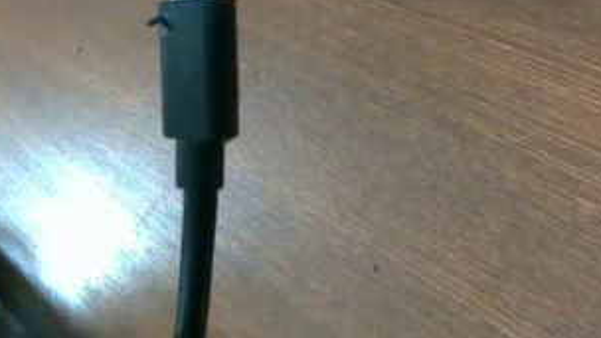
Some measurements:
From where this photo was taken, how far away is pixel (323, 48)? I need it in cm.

32.5 cm

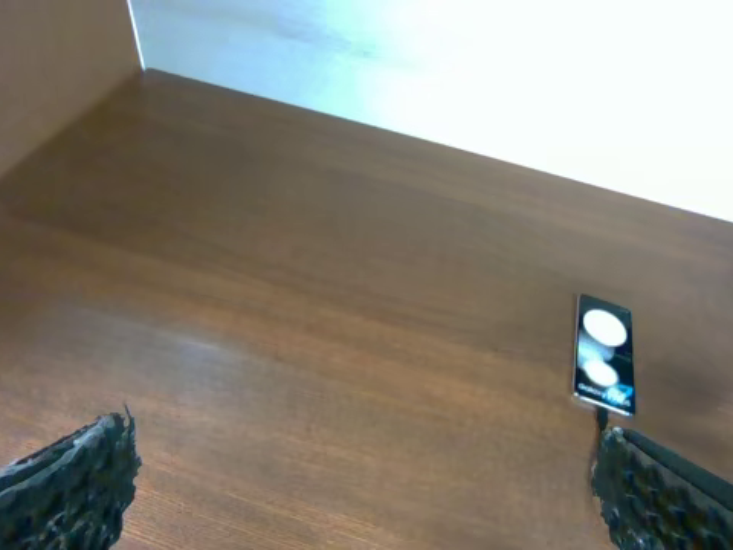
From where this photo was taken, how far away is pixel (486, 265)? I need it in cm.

67.4 cm

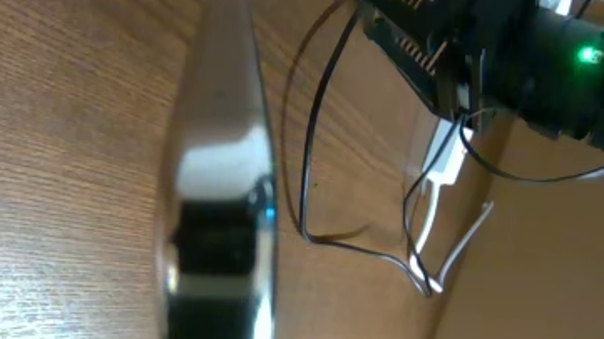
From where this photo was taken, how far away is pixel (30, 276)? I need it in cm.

20.7 cm

